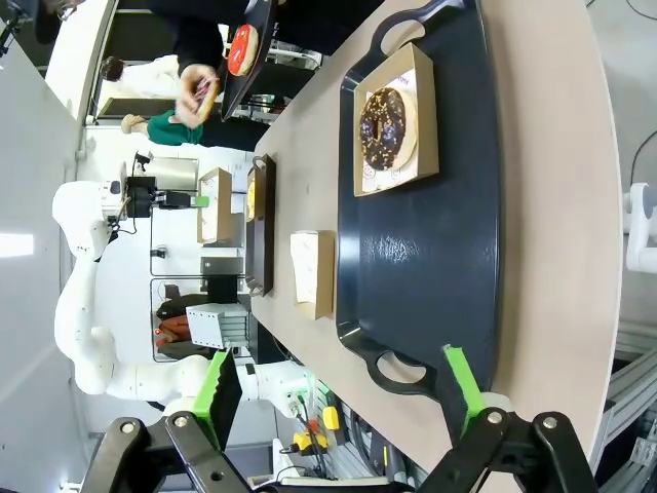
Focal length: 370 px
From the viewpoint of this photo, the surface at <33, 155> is 2.44 meters away.
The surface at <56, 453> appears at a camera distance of 2.49 meters.
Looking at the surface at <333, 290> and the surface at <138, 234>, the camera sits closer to the surface at <333, 290>.
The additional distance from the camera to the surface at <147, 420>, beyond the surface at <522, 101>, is 3.58 meters.
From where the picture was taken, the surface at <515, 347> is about 0.26 meters away.
